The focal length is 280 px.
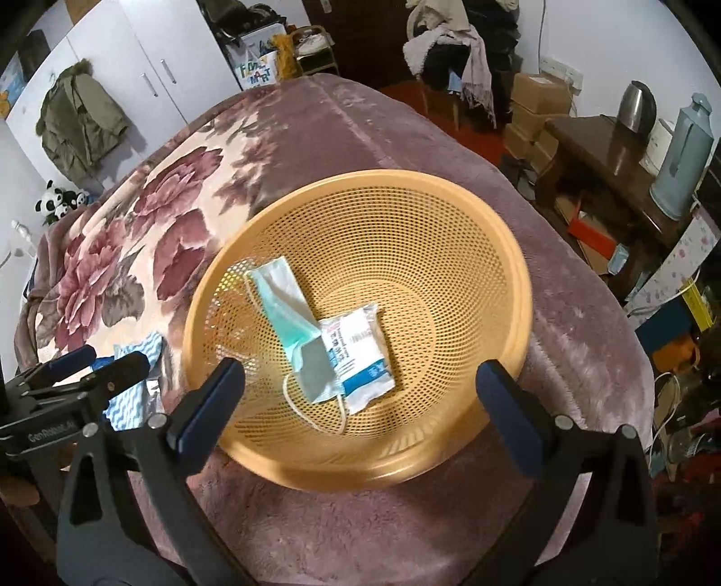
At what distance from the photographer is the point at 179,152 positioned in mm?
813

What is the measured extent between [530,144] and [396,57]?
1.501 metres

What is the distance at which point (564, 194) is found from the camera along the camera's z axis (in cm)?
81.0

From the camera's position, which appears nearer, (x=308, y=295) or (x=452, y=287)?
(x=452, y=287)

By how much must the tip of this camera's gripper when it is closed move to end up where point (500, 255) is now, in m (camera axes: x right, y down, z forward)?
(0.099, -0.058, 0.046)

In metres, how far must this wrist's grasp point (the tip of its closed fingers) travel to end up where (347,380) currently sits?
0.113

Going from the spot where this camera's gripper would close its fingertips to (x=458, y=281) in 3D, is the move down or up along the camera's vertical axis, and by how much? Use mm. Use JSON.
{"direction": "up", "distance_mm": 42}

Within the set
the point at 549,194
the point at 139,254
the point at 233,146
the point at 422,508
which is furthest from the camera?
the point at 549,194

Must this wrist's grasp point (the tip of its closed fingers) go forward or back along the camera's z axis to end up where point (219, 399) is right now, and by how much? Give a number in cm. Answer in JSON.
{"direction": "back", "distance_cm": 4.5}

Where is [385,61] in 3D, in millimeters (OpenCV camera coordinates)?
(241, -1845, 1705)

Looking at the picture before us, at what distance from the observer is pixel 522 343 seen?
13.1 cm

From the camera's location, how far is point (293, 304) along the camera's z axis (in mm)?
271

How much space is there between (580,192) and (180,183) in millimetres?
1397

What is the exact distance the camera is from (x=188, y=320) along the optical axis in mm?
218

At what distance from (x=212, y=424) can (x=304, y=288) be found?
0.807ft

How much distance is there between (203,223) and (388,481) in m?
0.550

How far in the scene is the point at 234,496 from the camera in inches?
8.34

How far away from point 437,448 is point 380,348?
12.7 centimetres

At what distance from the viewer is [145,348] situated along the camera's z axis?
0.335 m

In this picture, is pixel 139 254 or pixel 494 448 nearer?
pixel 494 448

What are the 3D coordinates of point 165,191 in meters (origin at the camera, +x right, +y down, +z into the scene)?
(-0.593, -0.298, 0.675)

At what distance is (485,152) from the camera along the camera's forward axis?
1.208 m

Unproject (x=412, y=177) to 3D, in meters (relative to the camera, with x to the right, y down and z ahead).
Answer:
(0.053, -0.103, 0.243)

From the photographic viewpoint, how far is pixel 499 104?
109.2cm

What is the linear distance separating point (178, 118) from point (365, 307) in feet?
5.852

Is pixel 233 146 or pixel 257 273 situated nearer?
pixel 257 273

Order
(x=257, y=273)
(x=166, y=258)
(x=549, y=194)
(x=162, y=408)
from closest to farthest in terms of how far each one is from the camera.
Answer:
(x=257, y=273), (x=162, y=408), (x=166, y=258), (x=549, y=194)
